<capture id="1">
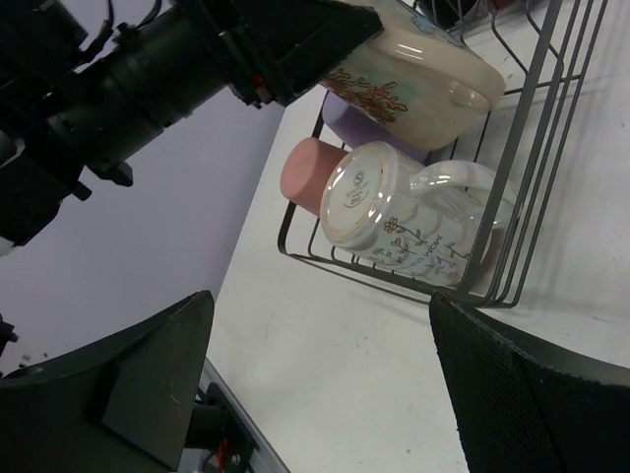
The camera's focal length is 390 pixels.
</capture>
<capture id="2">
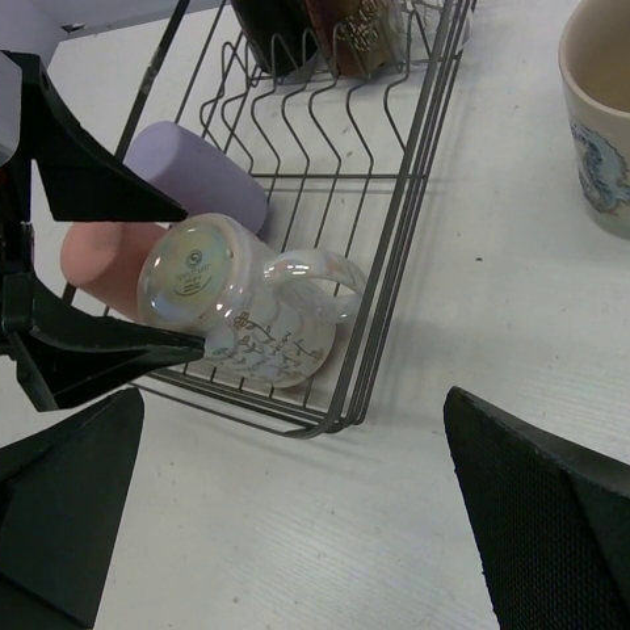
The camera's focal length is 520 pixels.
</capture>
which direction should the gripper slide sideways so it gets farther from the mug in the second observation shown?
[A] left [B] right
B

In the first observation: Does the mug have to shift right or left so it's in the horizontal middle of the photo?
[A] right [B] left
B

